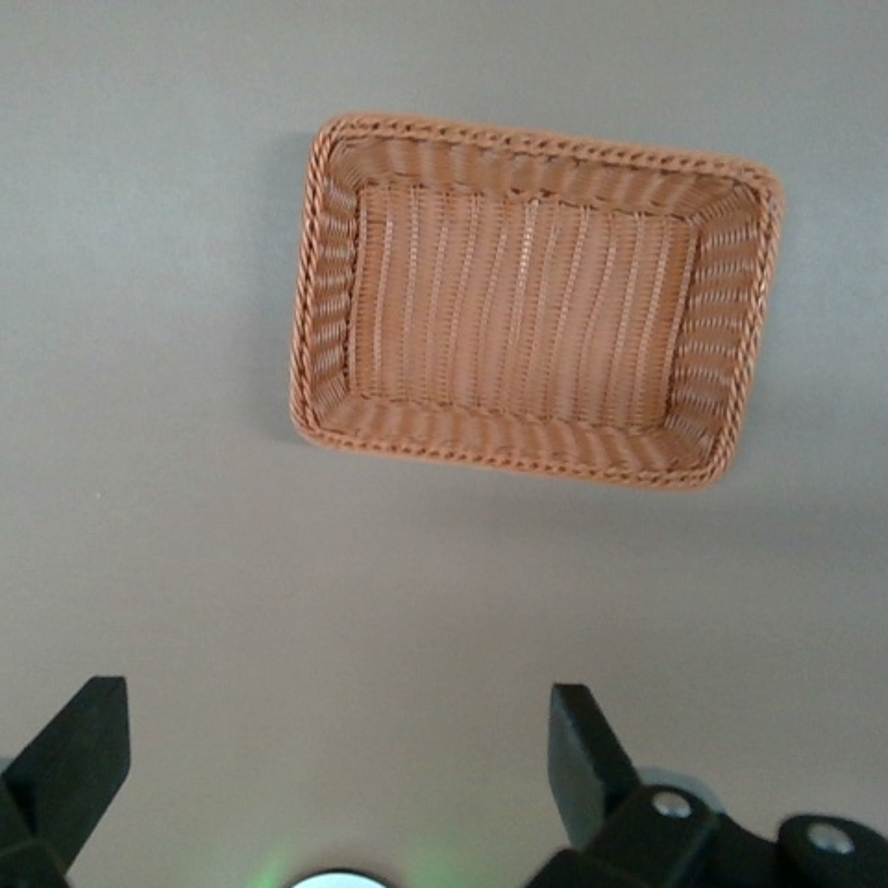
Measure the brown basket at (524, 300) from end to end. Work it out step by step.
True span ~ 34.4 cm
Endpoints: (299, 272), (758, 330)
Span in the image = sqrt((758 - 299)**2 + (330 - 272)**2) = 463 px
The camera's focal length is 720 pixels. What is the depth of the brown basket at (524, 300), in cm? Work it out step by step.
Depth = focal length * true span / span in the image = 720 * 34.4 / 463 = 53.5 cm
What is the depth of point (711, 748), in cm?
67.7
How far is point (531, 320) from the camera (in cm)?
59.5
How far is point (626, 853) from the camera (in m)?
0.09
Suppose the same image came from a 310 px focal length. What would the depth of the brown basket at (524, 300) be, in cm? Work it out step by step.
Depth = focal length * true span / span in the image = 310 * 34.4 / 463 = 23.0 cm
